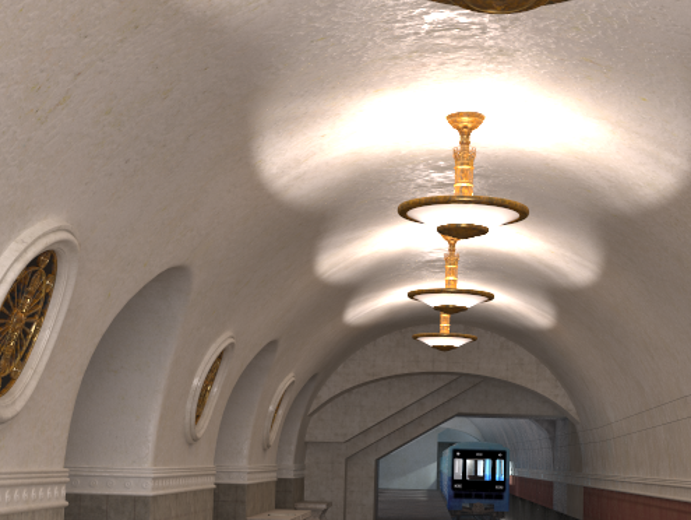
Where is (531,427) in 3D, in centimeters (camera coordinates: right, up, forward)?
(507, -455, 3341)

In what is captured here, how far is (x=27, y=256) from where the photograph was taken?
6.63 metres

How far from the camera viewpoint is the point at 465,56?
8.23 metres

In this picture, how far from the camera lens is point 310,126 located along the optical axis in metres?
9.07

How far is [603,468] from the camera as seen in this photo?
21.2 metres

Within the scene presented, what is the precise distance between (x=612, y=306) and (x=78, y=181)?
30.2 feet

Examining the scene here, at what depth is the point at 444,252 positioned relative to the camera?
15738 millimetres

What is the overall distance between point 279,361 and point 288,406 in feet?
11.0

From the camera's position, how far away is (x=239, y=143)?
8.57 metres

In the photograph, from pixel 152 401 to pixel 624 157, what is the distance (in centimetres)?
471

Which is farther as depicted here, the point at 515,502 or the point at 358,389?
the point at 515,502

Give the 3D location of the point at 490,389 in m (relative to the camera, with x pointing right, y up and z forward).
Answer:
(3.07, -2.73, 25.97)

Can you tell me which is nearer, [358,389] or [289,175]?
[289,175]

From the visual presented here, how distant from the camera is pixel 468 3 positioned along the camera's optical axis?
4771 mm

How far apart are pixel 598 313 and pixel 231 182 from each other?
7.83 meters

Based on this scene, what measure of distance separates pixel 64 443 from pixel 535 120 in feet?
13.9

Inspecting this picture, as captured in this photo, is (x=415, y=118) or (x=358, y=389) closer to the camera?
(x=415, y=118)

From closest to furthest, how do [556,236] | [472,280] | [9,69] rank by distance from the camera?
[9,69]
[556,236]
[472,280]

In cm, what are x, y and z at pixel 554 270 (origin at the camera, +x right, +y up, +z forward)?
(257, -13, 1517)

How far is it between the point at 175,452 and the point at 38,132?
6.52m

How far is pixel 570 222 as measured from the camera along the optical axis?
12.5 m

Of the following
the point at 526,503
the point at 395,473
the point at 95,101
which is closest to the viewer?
the point at 95,101

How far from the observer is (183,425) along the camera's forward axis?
12401mm
